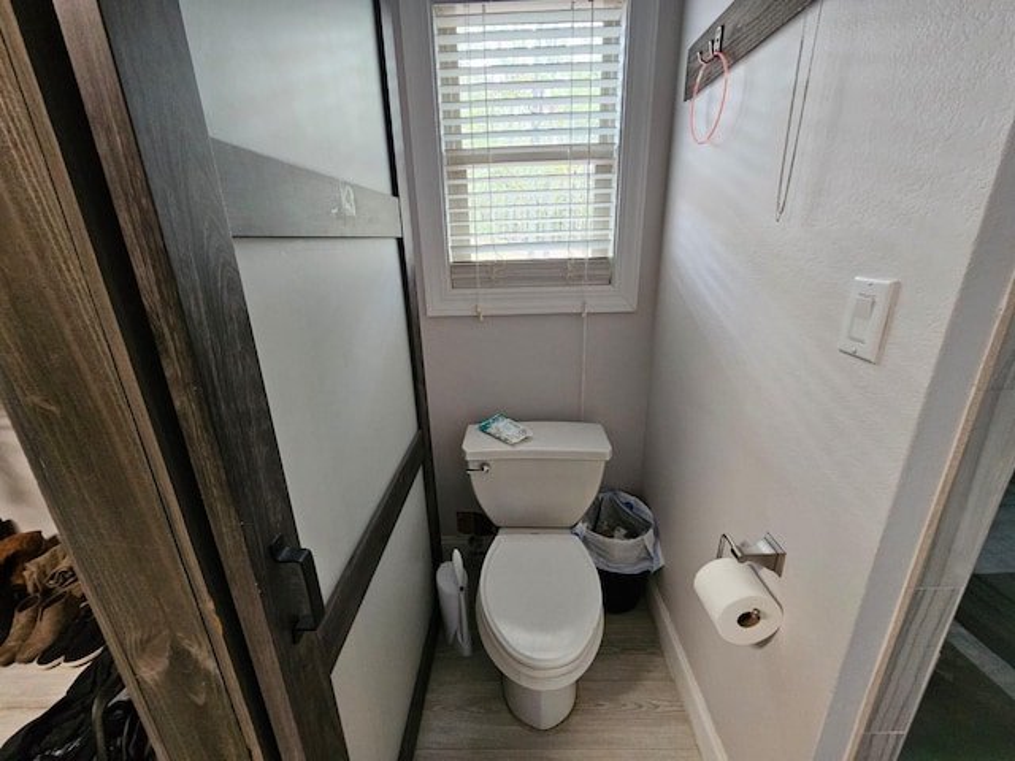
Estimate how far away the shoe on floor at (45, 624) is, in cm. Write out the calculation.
Opposite edges: (71, 594), (25, 664)
Real size: about 23.1 cm
Apparent size = sqrt((71 - 25)^2 + (664 - 594)^2) = 84 px
Focal length: about 430 px
Distance from the camera = focal length * real size / apparent size = 430 * 23.1 / 84 = 118.2 cm
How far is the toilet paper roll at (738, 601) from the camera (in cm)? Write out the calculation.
Opposite edges: (693, 587), (779, 587)
Real size: about 17.9 cm
Apparent size = 779 - 693 = 86 px
Distance from the camera = focal length * real size / apparent size = 430 * 17.9 / 86 = 89.5 cm
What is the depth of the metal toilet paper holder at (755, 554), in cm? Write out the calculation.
Opposite edges: (719, 538), (786, 558)
Real size: about 14.8 cm
Apparent size = sqrt((786 - 719)^2 + (558 - 538)^2) = 70 px
Distance from the camera = focal length * real size / apparent size = 430 * 14.8 / 70 = 90.9 cm
